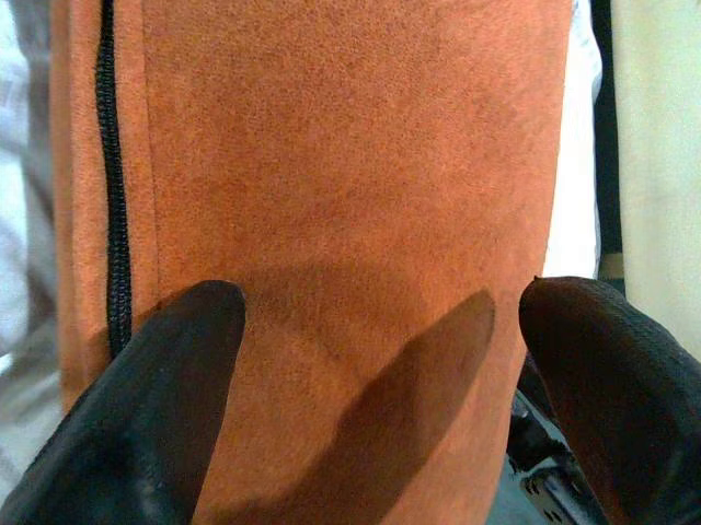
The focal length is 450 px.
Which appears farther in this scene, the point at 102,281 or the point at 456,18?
the point at 456,18

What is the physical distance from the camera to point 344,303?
11.1 cm

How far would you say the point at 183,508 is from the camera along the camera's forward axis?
6.4cm

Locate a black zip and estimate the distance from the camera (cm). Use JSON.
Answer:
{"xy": [111, 220], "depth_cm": 8.4}

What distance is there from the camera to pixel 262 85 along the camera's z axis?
96 mm

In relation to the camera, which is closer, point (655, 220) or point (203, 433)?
point (203, 433)

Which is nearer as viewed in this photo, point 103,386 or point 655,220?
point 103,386

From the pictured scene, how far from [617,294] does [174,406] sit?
82 mm

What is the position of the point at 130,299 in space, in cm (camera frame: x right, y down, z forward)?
(-4.4, 0.7, 8.7)

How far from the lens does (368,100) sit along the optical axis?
4.19 inches

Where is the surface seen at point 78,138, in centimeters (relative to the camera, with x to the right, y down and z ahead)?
(-5.1, -2.3, 8.2)

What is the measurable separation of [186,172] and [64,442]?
5.5 cm

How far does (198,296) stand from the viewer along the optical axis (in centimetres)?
8.4

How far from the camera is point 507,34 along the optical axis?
129 millimetres

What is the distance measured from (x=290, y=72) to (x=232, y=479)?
0.301ft

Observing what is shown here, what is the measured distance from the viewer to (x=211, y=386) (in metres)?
0.08

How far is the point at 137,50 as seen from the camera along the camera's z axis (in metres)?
0.09
